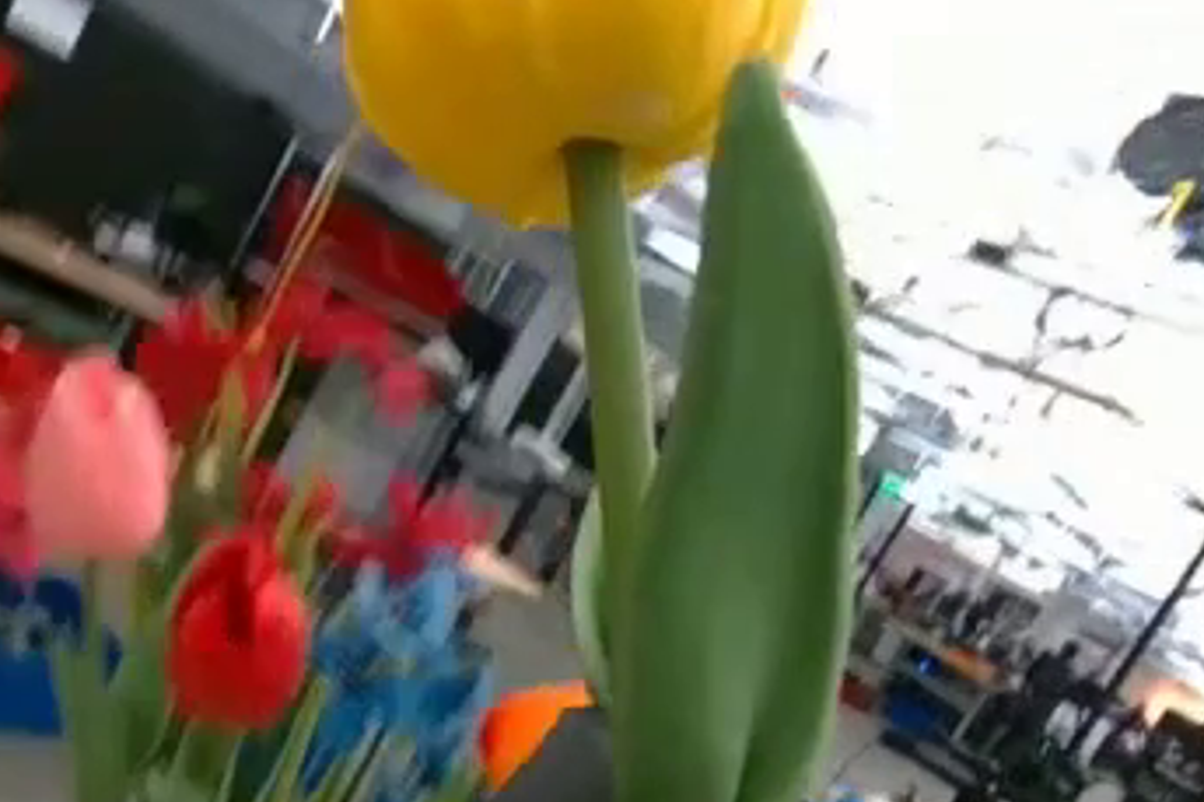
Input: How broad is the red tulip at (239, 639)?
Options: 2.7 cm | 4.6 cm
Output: 2.7 cm
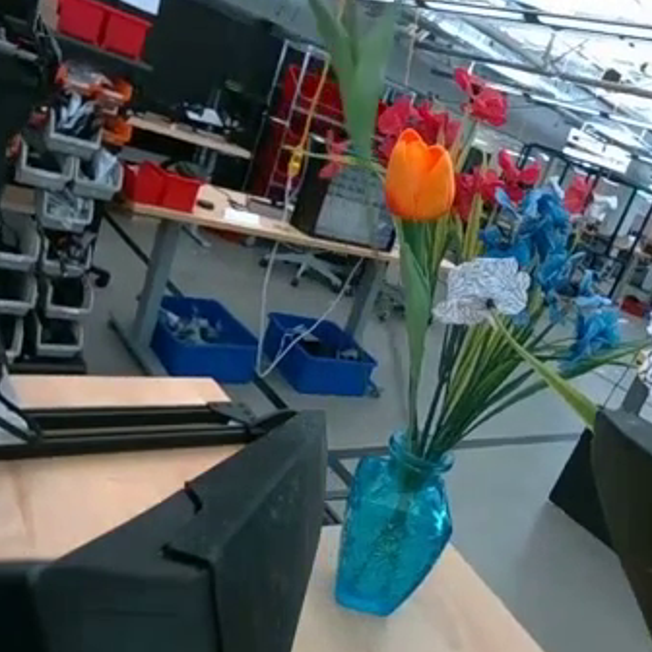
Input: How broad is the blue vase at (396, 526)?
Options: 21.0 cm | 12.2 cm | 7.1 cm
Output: 7.1 cm
